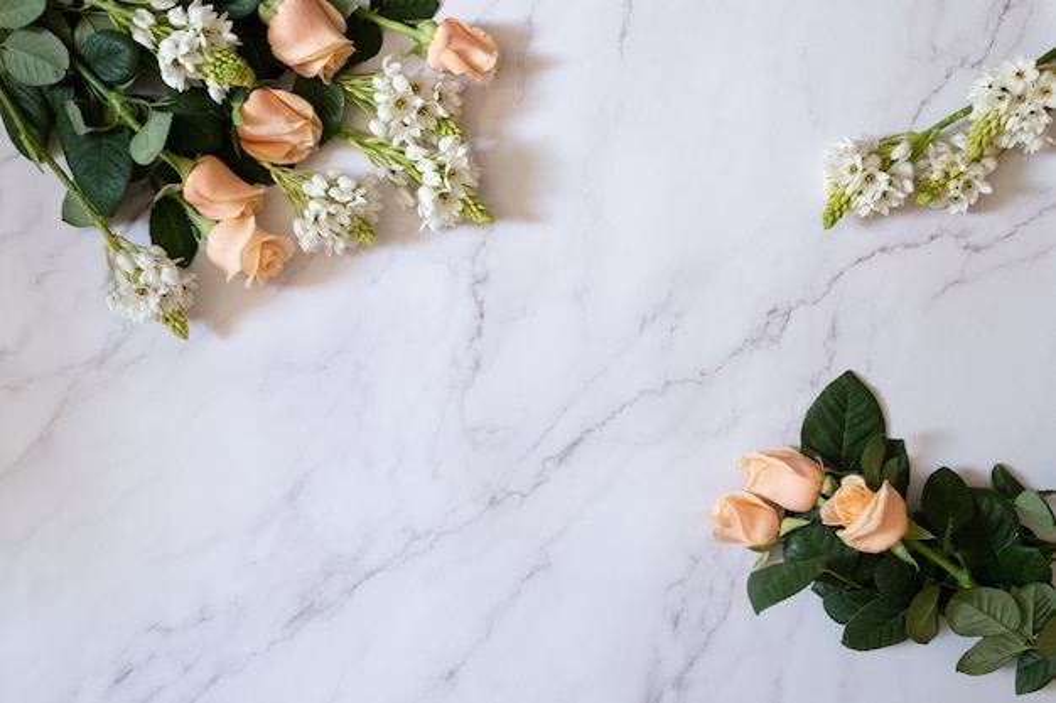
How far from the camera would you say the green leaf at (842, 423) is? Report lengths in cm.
Maybe 97.6 cm.
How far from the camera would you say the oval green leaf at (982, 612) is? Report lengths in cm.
Maybe 94.6 cm.
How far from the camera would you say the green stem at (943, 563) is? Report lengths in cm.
Maybe 95.7 cm.
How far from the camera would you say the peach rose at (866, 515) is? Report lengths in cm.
Maybe 92.3 cm.
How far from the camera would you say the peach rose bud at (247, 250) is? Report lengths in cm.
Maybe 95.3 cm.
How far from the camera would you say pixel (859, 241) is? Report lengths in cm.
Maybe 97.6 cm.
